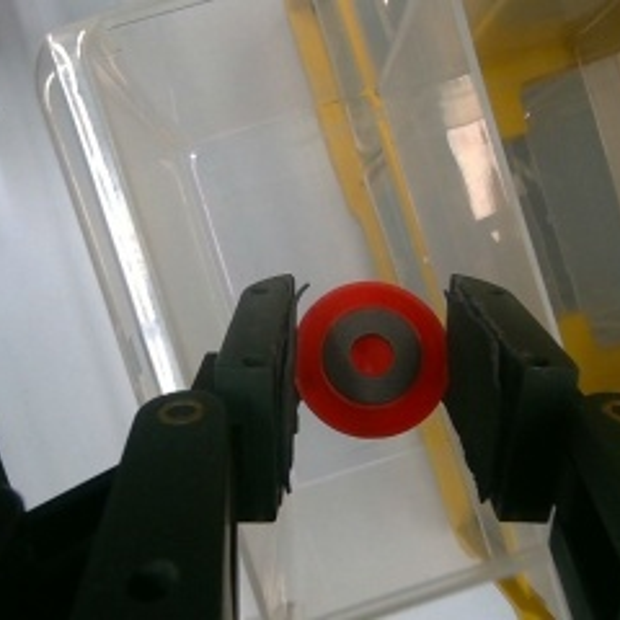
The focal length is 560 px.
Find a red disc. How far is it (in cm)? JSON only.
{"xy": [368, 419], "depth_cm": 8.8}
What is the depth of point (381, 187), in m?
0.384
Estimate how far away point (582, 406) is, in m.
0.070
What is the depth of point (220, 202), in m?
0.386
